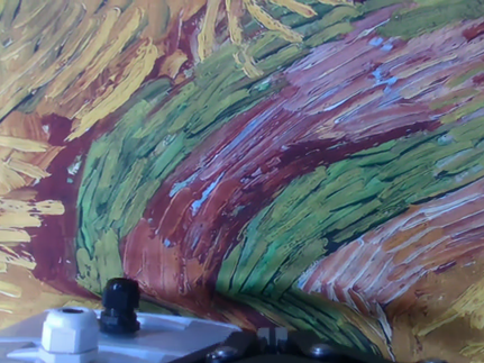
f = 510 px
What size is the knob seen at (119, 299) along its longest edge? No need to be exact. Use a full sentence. From one end to the other, the knob seen at (119, 299) is roughly 0.04 metres.
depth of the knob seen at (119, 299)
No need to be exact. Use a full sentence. Relative to the camera, the knob seen at (119, 299) sits at a depth of 0.35 metres.
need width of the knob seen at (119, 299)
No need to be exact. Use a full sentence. The real-world width of the knob seen at (119, 299) is close to 0.02 metres.
